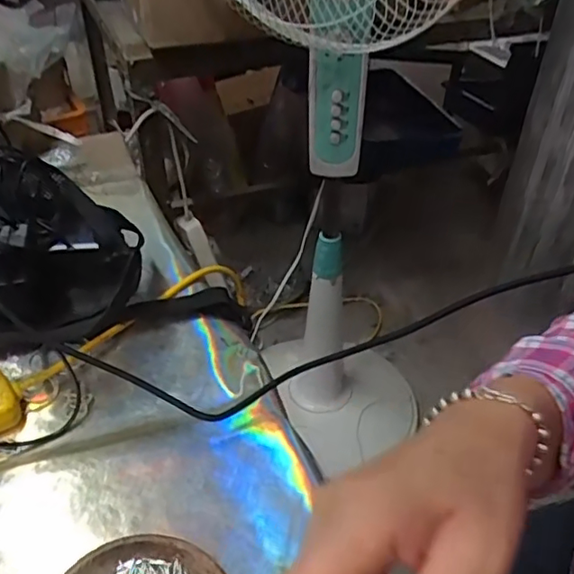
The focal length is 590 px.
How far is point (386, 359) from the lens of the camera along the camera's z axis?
3.962ft

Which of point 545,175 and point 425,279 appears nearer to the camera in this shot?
point 545,175

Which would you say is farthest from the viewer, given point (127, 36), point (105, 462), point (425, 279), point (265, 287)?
point (425, 279)

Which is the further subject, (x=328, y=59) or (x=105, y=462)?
(x=328, y=59)

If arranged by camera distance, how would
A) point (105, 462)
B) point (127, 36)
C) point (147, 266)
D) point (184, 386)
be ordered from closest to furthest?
point (105, 462)
point (184, 386)
point (147, 266)
point (127, 36)

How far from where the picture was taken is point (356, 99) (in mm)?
725

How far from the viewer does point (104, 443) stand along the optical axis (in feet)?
1.44

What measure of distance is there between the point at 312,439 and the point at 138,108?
61.8 cm

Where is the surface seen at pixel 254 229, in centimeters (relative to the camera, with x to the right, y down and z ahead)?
(-8.3, -14.3, 150.3)

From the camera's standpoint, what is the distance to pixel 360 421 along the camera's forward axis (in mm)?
1074

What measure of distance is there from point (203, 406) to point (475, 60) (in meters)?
2.18

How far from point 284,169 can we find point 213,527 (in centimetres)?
123.7

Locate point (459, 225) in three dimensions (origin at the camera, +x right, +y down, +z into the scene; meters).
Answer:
(0.463, -0.161, 1.615)

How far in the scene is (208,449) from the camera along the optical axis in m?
0.44

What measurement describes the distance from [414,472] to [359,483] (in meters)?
0.02

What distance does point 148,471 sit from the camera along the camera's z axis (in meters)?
0.42

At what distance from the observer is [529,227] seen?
1.08 m

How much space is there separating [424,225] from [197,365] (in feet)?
3.97

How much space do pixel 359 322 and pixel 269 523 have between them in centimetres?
94.9

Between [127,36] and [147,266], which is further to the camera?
[127,36]

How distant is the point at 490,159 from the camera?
1567mm

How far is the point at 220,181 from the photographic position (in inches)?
58.33

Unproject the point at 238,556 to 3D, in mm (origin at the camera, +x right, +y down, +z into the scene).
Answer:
(-32, 177, 370)
